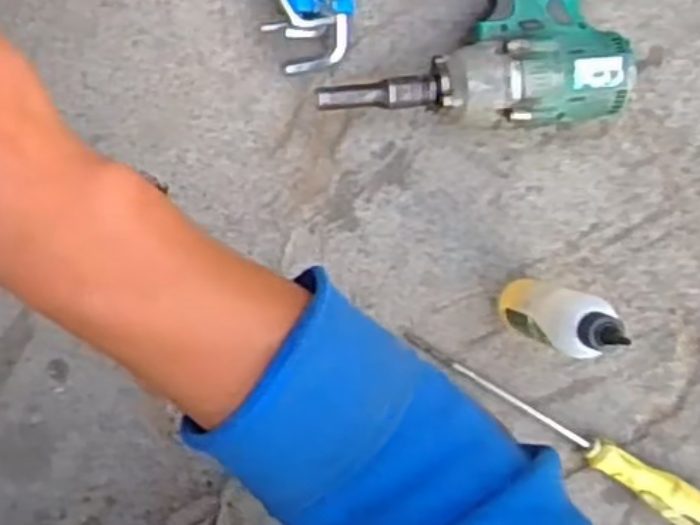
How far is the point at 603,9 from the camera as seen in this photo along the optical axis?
2.166 feet

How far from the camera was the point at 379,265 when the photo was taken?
2.090ft

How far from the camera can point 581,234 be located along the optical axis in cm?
67.4

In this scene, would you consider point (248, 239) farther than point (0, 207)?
Yes

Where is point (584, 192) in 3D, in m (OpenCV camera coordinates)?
(0.162, -0.050, 0.677)

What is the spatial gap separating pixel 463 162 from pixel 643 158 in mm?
129

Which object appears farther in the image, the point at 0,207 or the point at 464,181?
the point at 464,181

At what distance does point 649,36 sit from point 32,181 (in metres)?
0.495

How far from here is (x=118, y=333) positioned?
0.315m

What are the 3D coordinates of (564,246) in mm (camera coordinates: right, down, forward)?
(148, -11, 672)

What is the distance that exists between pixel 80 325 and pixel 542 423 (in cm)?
43.3

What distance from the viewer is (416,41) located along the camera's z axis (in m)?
0.637

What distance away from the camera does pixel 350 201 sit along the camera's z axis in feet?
2.105

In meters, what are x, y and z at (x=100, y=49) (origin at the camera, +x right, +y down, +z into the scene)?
(-0.173, -0.149, 0.600)

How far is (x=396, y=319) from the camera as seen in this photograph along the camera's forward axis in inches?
25.22

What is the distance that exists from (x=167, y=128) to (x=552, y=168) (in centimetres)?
27.6

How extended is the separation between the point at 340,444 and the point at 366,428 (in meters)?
0.011

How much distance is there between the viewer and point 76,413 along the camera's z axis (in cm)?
63.1

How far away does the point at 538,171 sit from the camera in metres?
0.671

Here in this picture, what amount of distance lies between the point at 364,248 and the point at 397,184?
55 millimetres
